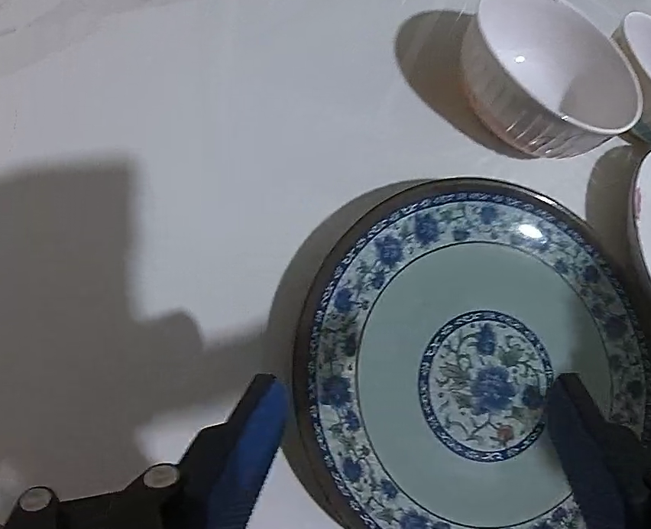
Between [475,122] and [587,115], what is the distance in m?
0.08

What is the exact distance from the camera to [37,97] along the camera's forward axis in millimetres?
220

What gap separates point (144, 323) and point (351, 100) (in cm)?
16.0

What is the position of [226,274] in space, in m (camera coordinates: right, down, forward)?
(-0.045, 0.005, 0.209)

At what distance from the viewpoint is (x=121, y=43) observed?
241mm

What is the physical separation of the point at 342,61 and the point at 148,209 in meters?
0.14

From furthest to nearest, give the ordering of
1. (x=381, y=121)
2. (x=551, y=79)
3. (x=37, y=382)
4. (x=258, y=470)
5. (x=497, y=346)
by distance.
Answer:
(x=551, y=79)
(x=381, y=121)
(x=497, y=346)
(x=37, y=382)
(x=258, y=470)

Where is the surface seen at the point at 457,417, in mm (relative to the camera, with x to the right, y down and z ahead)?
(57, 69, 198)

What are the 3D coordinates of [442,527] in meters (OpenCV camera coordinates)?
(0.045, 0.113, 0.175)

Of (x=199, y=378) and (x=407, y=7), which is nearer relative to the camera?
(x=199, y=378)

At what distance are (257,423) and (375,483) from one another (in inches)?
4.00

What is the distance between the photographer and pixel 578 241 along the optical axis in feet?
0.75

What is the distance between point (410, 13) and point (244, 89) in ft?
0.45

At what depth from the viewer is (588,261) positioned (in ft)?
0.74

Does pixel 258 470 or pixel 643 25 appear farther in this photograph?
pixel 643 25

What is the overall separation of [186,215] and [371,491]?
0.477 feet

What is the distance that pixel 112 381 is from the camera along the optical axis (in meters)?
0.18

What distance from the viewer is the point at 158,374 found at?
189 mm

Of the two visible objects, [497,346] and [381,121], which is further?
[381,121]

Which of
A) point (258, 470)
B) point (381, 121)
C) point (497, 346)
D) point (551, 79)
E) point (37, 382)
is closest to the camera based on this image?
point (258, 470)

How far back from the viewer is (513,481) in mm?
190

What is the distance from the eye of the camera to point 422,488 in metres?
0.18

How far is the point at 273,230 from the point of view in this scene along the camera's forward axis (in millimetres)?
219
